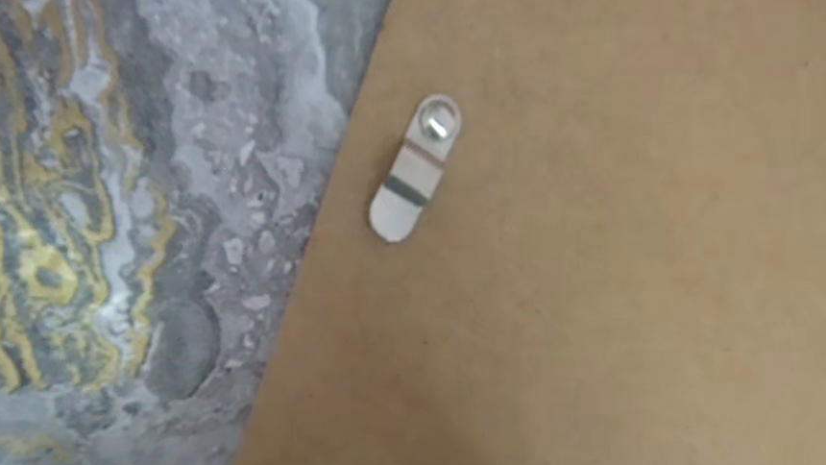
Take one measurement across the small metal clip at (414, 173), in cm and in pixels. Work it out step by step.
Actual size ~ 2.5 cm
Edges: (384, 237), (451, 98)
Size in the image = sqrt((451 - 384)**2 + (237 - 98)**2) = 154 px
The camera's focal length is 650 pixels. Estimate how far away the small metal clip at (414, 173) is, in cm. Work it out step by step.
Distance from the camera = focal length * actual size / size in the image = 650 * 2.5 / 154 = 10.6 cm
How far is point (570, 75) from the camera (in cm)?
11.2
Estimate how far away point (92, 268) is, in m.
0.10
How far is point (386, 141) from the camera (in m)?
0.11
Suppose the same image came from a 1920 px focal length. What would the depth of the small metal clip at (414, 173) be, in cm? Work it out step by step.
Distance from the camera = focal length * actual size / size in the image = 1920 * 2.5 / 154 = 31.2 cm
